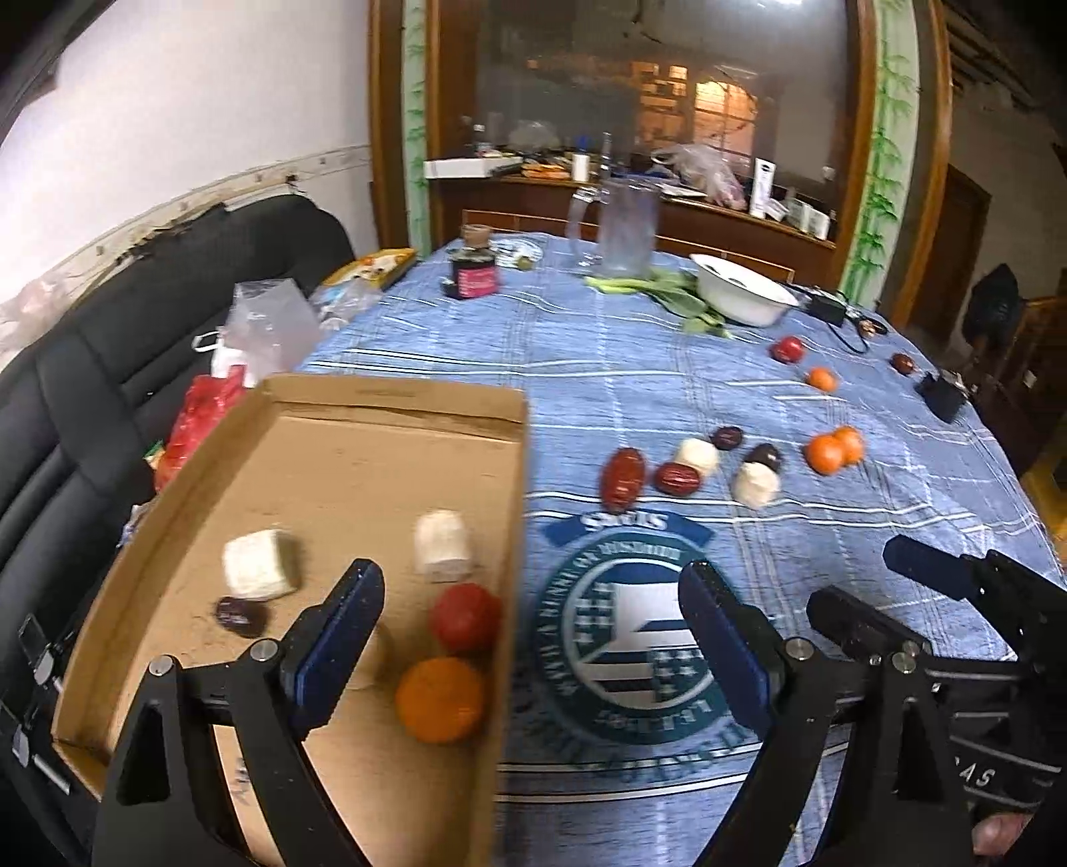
camera depth of the tomato at (x=465, y=618): 6.2 inches
measured depth of the cardboard tray at (x=339, y=461): 9.9 inches
true width of the red date at (x=624, y=471): 1.0 inches
